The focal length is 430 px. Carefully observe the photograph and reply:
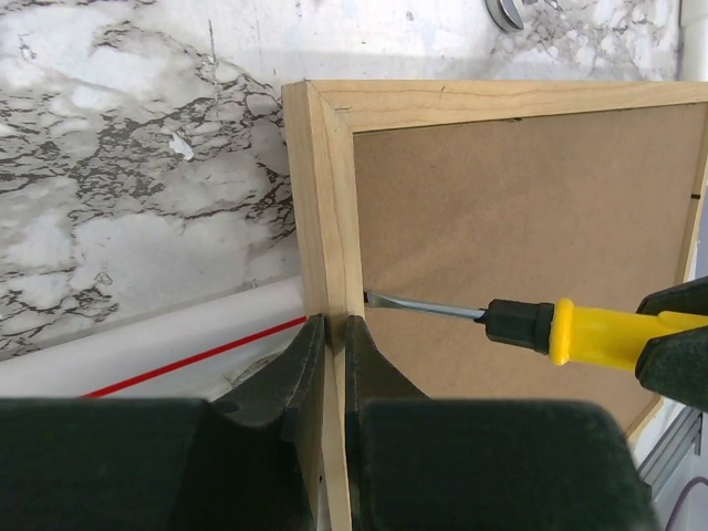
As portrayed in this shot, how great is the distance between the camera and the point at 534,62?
0.28m

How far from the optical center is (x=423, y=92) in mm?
155

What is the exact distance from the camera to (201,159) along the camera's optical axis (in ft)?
0.50

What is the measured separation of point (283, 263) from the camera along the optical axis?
17.7 centimetres

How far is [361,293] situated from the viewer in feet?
0.51

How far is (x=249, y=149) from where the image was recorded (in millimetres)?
162

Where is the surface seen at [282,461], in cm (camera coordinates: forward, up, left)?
(7.2, -3.2, 1.3)

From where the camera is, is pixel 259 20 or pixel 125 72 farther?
pixel 259 20

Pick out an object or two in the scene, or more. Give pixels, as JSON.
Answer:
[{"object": "rail", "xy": [330, 332]}]

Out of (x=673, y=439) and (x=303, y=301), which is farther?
(x=673, y=439)

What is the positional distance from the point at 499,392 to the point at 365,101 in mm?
189

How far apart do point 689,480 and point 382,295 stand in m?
0.79

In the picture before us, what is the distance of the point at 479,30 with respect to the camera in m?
0.24

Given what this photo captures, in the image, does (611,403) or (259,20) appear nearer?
(259,20)

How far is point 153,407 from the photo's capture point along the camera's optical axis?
35 mm

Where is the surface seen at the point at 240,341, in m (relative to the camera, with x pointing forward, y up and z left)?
(0.146, -0.024, 0.039)

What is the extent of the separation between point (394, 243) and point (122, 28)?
11.7 centimetres

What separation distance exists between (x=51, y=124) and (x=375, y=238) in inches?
4.29
